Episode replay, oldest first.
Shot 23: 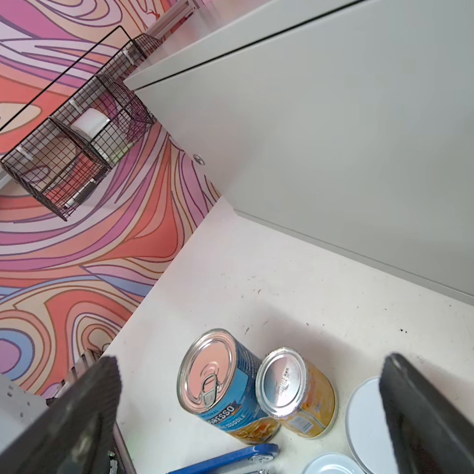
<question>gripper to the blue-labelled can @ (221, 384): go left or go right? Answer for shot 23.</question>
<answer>left</answer>
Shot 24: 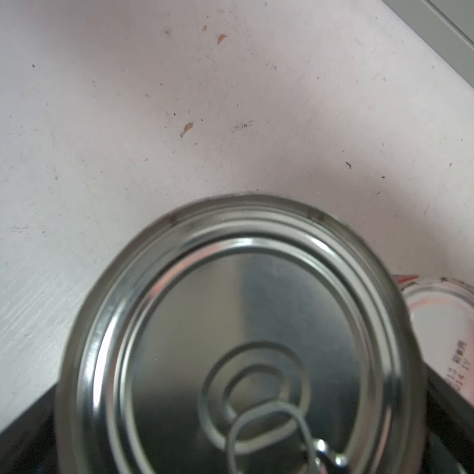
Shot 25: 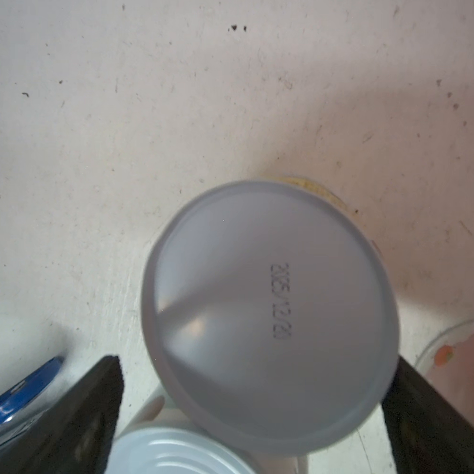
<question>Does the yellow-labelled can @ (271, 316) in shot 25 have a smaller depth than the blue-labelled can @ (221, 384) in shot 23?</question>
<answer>yes</answer>
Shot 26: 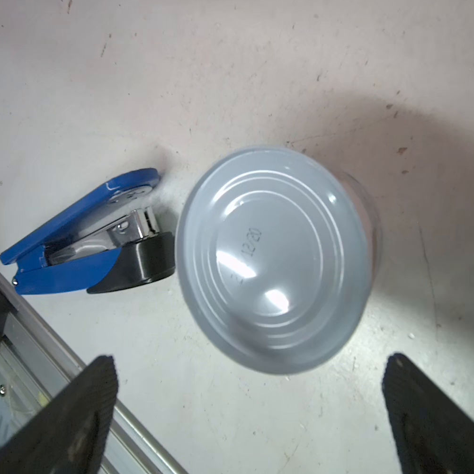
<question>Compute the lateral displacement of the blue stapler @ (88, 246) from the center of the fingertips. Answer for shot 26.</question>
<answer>4 inches left</answer>
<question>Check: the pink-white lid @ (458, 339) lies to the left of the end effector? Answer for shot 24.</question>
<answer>no</answer>
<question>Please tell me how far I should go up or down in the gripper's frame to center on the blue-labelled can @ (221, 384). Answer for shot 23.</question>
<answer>9 inches down</answer>
